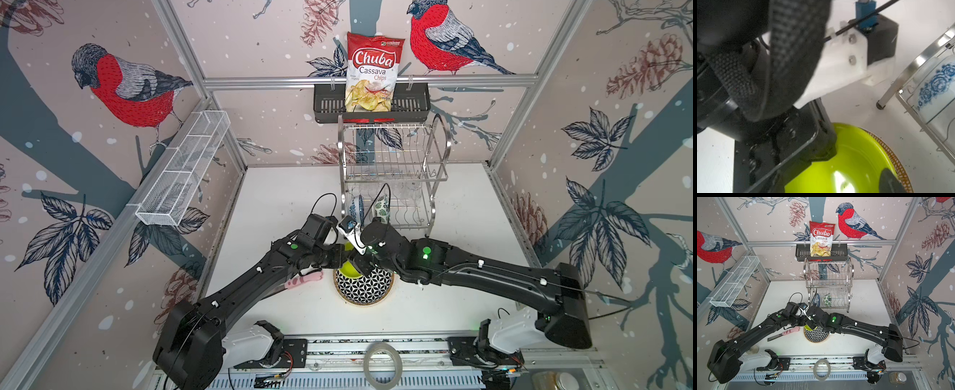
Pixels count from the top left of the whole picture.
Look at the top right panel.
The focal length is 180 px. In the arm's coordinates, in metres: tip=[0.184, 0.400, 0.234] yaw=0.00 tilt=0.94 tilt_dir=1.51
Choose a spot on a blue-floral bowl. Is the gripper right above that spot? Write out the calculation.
Blue-floral bowl: at (944, 81)
Going straight down, the gripper lands at: (823, 174)
Gap right in the picture ≈ 0.149 m
Gap up in the picture ≈ 0.097 m
Picture right, in the arm's axes = (cos(yaw), sin(yaw)) = (cos(0.00), sin(0.00)) = (1.000, 0.000)
Picture up, in the arm's axes = (-sin(yaw), cos(yaw)) = (0.000, 1.000)
Move = gap right × picture right + gap up × picture up = 0.149 × (1.000, 0.000) + 0.097 × (0.000, 1.000) = (0.149, 0.097) m
Goal = tip + move = (0.184, 0.400) + (0.149, 0.097) = (0.333, 0.497) m
Distance to move = √(0.149² + 0.097²) = 0.178 m
Lined up (within 0.02 m)? 0.178 ≥ 0.02, so no
